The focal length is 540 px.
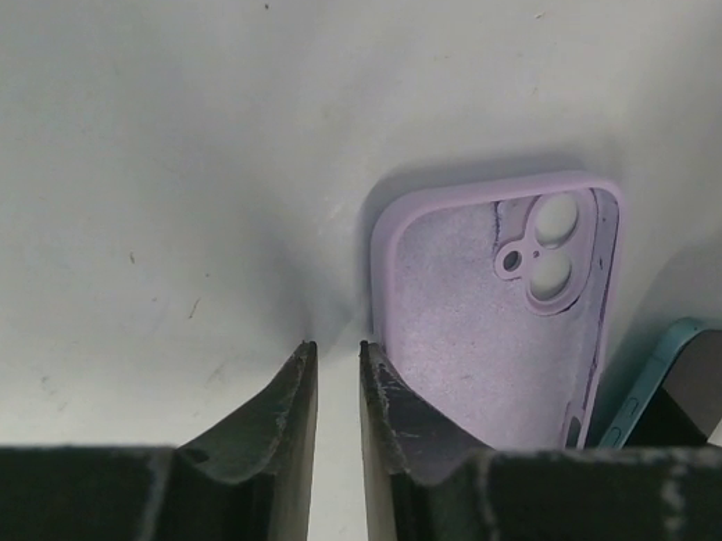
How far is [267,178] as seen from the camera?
12.9cm

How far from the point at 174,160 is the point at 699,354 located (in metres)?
0.189

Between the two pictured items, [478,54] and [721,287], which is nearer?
[478,54]

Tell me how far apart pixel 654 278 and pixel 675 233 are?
16 millimetres

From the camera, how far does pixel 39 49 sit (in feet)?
0.340

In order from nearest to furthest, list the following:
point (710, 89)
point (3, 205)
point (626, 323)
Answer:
1. point (3, 205)
2. point (710, 89)
3. point (626, 323)

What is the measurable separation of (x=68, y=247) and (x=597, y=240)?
0.491ft

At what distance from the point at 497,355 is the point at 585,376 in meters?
0.040

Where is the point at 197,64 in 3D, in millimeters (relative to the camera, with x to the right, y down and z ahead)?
(-35, -44, 114)

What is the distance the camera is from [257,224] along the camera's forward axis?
0.433 ft

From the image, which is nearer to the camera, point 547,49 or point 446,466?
point 446,466

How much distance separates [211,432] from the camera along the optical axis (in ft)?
0.282

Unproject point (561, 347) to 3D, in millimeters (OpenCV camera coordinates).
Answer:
(68, 26, 185)

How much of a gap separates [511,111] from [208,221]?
0.083 m

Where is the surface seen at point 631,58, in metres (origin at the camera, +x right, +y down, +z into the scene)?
(0.073, -0.057, 0.149)

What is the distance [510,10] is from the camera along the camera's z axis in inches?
5.25

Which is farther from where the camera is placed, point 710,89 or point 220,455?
point 710,89

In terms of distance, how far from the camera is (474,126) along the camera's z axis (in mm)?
142

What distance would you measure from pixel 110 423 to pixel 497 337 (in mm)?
117

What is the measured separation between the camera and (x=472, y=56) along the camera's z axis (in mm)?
135

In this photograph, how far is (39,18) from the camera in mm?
102

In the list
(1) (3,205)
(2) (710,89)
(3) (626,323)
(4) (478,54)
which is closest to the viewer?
(1) (3,205)

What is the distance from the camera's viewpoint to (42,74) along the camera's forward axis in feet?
0.346
